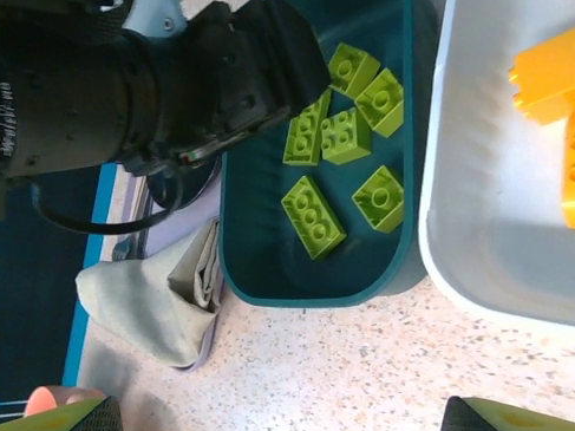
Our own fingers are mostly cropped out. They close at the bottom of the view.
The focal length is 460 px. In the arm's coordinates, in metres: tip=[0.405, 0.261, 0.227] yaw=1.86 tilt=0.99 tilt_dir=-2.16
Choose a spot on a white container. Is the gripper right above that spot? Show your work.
White container: at (502, 253)
Going straight down, the gripper lands at: (563, 381)
Error right in the picture ≈ -0.020 m
Error up in the picture ≈ 0.072 m
Picture right, in the arm's axes = (cos(yaw), sin(yaw)) = (cos(1.86), sin(1.86)) = (-0.285, 0.958)
Picture up, in the arm's axes = (-sin(yaw), cos(yaw)) = (-0.958, -0.285)
Move = error right · picture right + error up · picture up = -0.020 · (-0.285, 0.958) + 0.072 · (-0.958, -0.285) = (-0.063, -0.040) m
Target = tip + move = (0.405, 0.261) + (-0.063, -0.040) = (0.342, 0.221) m
Distance to move = √((-0.063)² + (-0.040)²) = 0.075 m
Lined up (within 0.02 m)? 0.075 ≥ 0.02, so no
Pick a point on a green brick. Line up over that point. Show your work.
Green brick: at (313, 220)
Going straight down, the gripper lands at: (563, 381)
Error right in the picture ≈ -0.154 m
Error up in the picture ≈ 0.120 m
Picture right, in the arm's axes = (cos(yaw), sin(yaw)) = (cos(1.86), sin(1.86)) = (-0.285, 0.958)
Picture up, in the arm's axes = (-sin(yaw), cos(yaw)) = (-0.958, -0.285)
Move = error right · picture right + error up · picture up = -0.154 · (-0.285, 0.958) + 0.120 · (-0.958, -0.285) = (-0.071, -0.182) m
Target = tip + move = (0.405, 0.261) + (-0.071, -0.182) = (0.334, 0.079) m
Distance to move = √((-0.071)² + (-0.182)²) = 0.195 m
Lined up already (within 0.02 m)? 0.195 ≥ 0.02, so no
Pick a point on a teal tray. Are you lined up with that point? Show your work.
Teal tray: at (368, 5)
Going straight down, the gripper lands at: (563, 381)
Error right in the picture ≈ -0.089 m
Error up in the picture ≈ 0.277 m
Picture right, in the arm's axes = (cos(yaw), sin(yaw)) = (cos(1.86), sin(1.86)) = (-0.285, 0.958)
Picture up, in the arm's axes = (-sin(yaw), cos(yaw)) = (-0.958, -0.285)
Move = error right · picture right + error up · picture up = -0.089 · (-0.285, 0.958) + 0.277 · (-0.958, -0.285) = (-0.240, -0.164) m
Target = tip + move = (0.405, 0.261) + (-0.240, -0.164) = (0.165, 0.097) m
Distance to move = √((-0.240)² + (-0.164)²) = 0.291 m
Lined up (within 0.02 m)? 0.291 ≥ 0.02, so no
